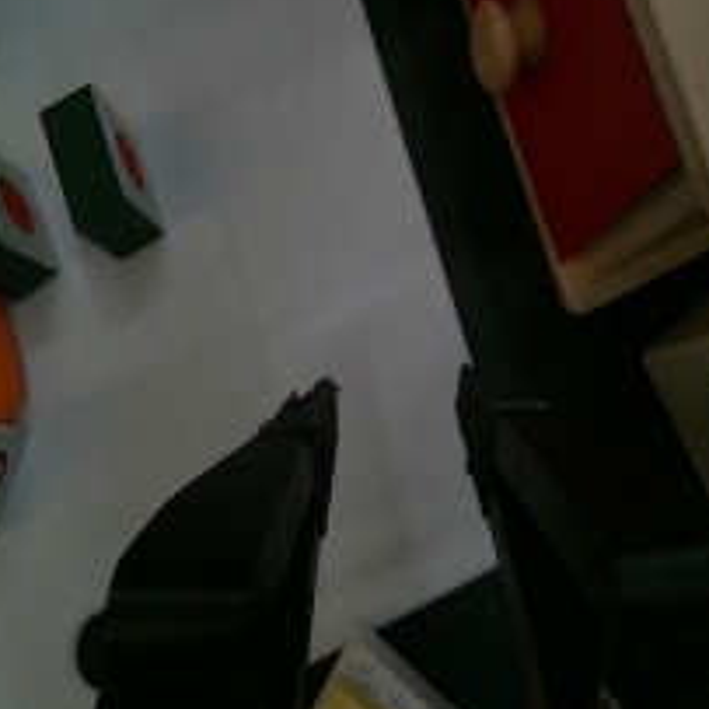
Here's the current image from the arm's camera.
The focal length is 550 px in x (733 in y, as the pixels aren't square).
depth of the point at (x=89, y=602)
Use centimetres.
22.5

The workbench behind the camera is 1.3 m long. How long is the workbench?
1.3 m

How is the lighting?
The photo is dim and slightly blurry.

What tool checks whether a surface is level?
A spirit level

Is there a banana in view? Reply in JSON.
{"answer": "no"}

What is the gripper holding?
The gripper isn't holding anything; its jaws are open.

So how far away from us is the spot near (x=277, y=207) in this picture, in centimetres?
23.4

